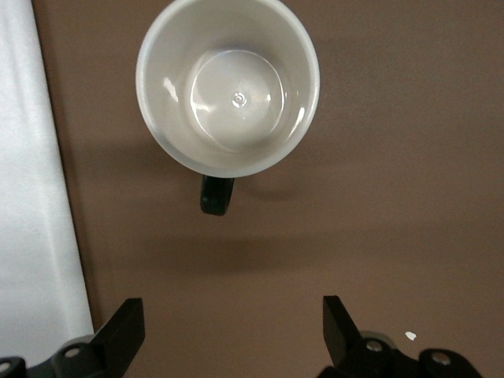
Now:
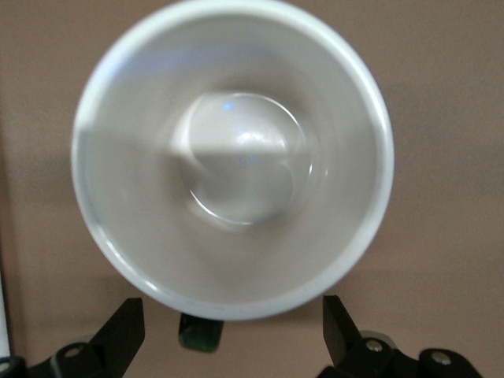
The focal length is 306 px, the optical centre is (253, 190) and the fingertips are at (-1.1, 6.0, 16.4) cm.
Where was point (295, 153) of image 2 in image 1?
[274, 92]
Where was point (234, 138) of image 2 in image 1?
[229, 83]
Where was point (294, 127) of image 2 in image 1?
[273, 73]
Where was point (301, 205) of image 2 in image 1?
[279, 130]
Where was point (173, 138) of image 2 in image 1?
[186, 85]
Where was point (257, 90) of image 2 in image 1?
[245, 47]
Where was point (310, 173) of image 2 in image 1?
[285, 107]
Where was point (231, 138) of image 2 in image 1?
[227, 83]
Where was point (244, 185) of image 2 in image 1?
[238, 117]
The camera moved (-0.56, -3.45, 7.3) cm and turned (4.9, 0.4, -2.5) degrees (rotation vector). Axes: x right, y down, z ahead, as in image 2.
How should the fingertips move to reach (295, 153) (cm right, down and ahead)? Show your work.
Match in image 1: (274, 92)
Lens distortion: small
With the camera's turn undone = (274, 92) rotated by (-4.9, -0.4, 2.5) degrees = (275, 121)
Parallax in y = 121 - 153 = -32 px
Pixels from centre = 121 - 190 = -69 px
Depth = (focal length · move down - pixels from centre · move ahead) / parallax = (306 · (-3.45) - (-69) · 7.3) / (-32) = (-1055.7 - (-503.7)) / (-32) = -552 / (-32) = 17.2 cm
Right of the camera = (x - centre x) · depth / focal length = (295 - 253) · 17.2 / 306 = 2.4 cm
Down from the camera = (y - centre y) · depth / focal length = (153 - 190) · 17.2 / 306 = -2.1 cm
From the fingertips = (right, down, depth) - fingertips = (2.4, -2.1, 17.2) - (-1.1, 6.0, 16.4) = (3.5, -8.1, 0.8) cm
Between the fingers? no
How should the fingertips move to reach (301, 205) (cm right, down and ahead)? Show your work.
Match in image 1: (279, 130)
Lens distortion: small
With the camera's turn undone = (279, 130) rotated by (-4.9, -0.4, 2.5) degrees = (279, 158)
Parallax in y = 158 - 205 = -47 px
Pixels from centre = 158 - 190 = -32 px
Depth = (focal length · move down - pixels from centre · move ahead) / parallax = (306 · (-3.45) - (-32) · 7.3) / (-47) = (-1055.7 - (-233.6)) / (-47) = -822.1 / (-47) = 17.5 cm
Right of the camera = (x - centre x) · depth / focal length = (301 - 253) · 17.5 / 306 = 2.7 cm
Down from the camera = (y - centre y) · depth / focal length = (205 - 190) · 17.5 / 306 = 0.9 cm
From the fingertips = (right, down, depth) - fingertips = (2.7, 0.9, 17.5) - (-1.1, 6.0, 16.4) = (3.8, -5.1, 1.1) cm
Between the fingers? no
